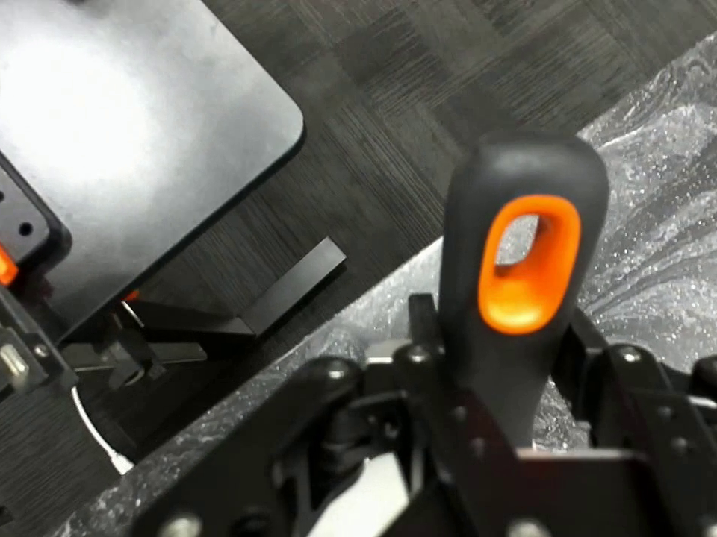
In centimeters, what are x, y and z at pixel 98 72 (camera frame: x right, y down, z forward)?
(-16.2, -12.3, 35.3)

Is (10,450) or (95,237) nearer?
(95,237)

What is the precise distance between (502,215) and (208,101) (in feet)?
0.917

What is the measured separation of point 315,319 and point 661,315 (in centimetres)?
110.1

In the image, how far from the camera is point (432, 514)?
8.3cm

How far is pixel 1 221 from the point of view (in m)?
0.331

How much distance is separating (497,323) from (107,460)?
1454 mm

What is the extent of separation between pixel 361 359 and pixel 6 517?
1.354ft

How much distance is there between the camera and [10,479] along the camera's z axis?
136.8 centimetres

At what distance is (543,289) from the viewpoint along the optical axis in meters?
0.132

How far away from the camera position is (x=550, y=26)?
1472 mm

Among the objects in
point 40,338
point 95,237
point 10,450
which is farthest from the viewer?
point 10,450

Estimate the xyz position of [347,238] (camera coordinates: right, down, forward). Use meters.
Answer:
(-0.027, -0.078, 1.418)

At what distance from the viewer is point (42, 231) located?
32.8 cm

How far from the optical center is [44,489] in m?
1.359

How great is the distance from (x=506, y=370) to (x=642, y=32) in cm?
165.4

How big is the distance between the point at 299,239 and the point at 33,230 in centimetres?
109.8

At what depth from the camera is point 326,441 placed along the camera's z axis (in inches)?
4.42

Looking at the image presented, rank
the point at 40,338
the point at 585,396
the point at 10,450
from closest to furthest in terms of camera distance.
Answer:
1. the point at 585,396
2. the point at 40,338
3. the point at 10,450

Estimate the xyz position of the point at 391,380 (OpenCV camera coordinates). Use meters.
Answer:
(0.008, 0.025, 0.124)

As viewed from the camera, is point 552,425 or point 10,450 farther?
point 10,450

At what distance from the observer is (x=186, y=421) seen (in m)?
1.365

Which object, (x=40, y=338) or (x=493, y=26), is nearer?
(x=40, y=338)
